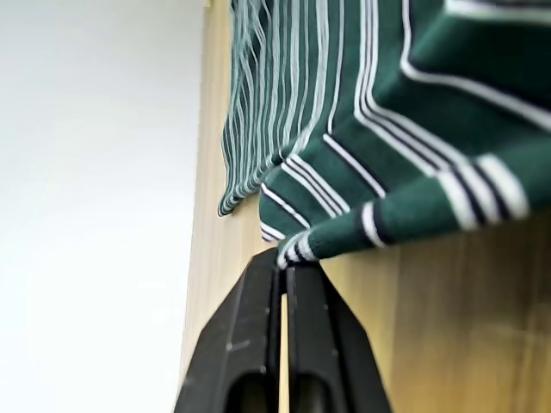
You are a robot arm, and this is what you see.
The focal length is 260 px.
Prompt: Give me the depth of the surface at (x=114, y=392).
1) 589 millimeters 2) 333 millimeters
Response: 1

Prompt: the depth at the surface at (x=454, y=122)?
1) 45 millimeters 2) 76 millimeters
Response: 2

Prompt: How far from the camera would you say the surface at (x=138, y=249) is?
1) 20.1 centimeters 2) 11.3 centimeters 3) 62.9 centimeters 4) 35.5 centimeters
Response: 3

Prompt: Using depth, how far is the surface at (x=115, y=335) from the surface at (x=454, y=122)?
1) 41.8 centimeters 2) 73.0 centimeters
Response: 2

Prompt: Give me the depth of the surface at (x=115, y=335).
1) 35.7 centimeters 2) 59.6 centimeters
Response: 2

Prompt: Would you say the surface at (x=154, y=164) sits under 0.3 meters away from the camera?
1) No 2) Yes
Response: 1

